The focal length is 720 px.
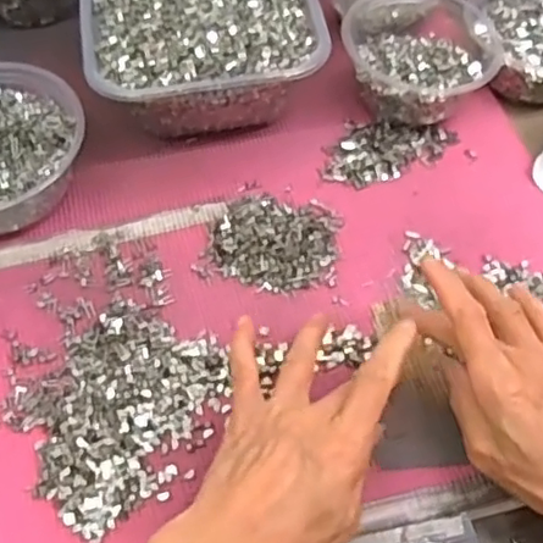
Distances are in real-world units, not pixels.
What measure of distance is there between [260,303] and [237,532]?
17.0 cm

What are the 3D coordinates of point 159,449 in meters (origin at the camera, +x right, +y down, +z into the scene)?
(-0.064, 0.101, 0.423)

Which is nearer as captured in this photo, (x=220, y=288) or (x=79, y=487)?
(x=79, y=487)

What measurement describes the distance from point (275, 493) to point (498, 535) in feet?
0.49

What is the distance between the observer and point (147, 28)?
51.5 centimetres

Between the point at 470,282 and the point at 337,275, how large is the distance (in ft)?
0.30

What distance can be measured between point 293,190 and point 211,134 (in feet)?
0.27

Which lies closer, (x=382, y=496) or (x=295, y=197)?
(x=382, y=496)

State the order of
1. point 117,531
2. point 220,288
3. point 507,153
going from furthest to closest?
point 507,153 > point 220,288 > point 117,531

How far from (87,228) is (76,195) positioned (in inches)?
1.14

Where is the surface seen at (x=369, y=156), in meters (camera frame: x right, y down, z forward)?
(0.073, -0.086, 0.529)

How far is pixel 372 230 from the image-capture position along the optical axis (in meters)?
0.50

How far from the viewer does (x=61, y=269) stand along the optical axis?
0.49 metres

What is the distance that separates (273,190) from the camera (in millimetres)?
519

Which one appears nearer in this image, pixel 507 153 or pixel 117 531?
pixel 117 531

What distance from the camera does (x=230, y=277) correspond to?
48.1 cm

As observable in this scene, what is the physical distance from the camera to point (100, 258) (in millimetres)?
491

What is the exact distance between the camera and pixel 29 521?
0.40 metres

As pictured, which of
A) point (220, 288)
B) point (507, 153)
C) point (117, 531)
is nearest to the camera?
point (117, 531)

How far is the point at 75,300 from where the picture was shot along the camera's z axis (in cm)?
47.3

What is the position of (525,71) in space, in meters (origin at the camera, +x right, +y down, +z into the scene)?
(0.196, -0.154, 0.539)

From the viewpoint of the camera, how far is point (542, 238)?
0.50m

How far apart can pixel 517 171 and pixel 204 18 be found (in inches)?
10.09
